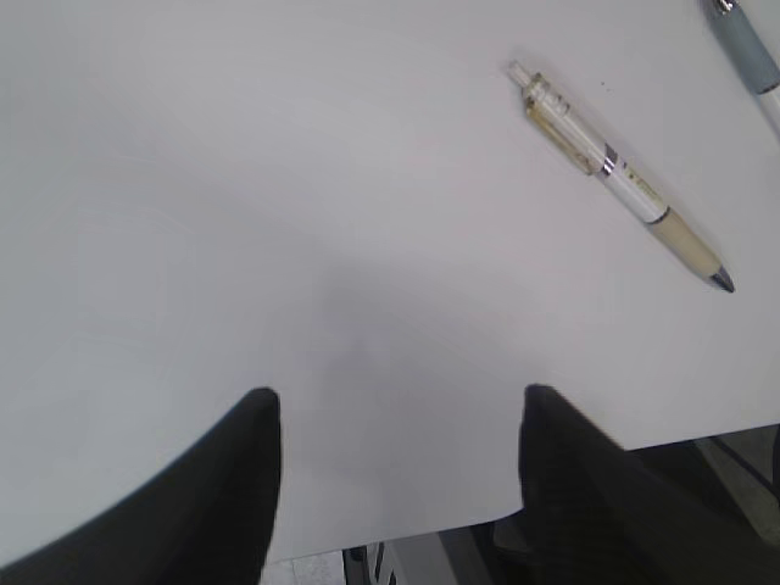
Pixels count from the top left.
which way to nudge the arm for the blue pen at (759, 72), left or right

right

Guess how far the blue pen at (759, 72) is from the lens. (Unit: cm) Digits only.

27

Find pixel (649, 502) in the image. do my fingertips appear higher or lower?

higher

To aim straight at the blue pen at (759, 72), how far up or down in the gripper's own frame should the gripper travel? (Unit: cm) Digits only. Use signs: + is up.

+6

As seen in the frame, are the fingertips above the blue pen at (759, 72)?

no

